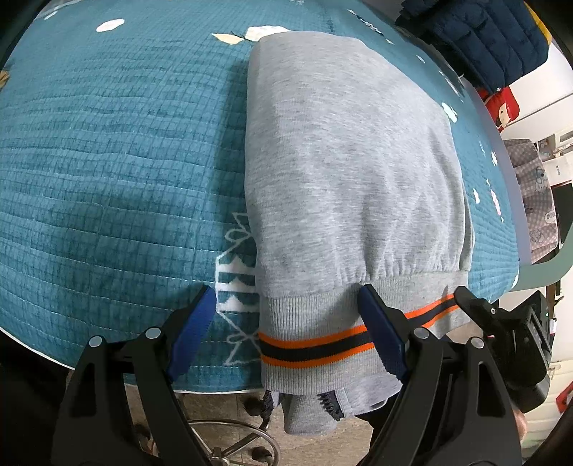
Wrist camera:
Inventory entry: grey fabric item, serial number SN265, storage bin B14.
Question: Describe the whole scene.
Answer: A piece of grey fabric lies bunched up on a teal quilted surface with pale printed shapes. Dark gripper fingers reach in from the bottom of the view, close to the fabric. Part of the floor shows below the edge of the quilt, and other items are partly visible at the upper right.

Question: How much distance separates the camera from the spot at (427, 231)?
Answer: Around 5.4 inches

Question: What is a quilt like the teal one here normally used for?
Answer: Covering a bed for warmth

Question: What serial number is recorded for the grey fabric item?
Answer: The recorded serial number is SN265.

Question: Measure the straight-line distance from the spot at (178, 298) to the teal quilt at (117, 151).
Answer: Around 4.0 inches

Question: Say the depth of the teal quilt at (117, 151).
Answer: Around 4.1 inches

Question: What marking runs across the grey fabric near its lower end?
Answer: Orange and black stripes

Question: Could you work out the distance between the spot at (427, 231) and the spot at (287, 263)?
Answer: Around 4.4 inches

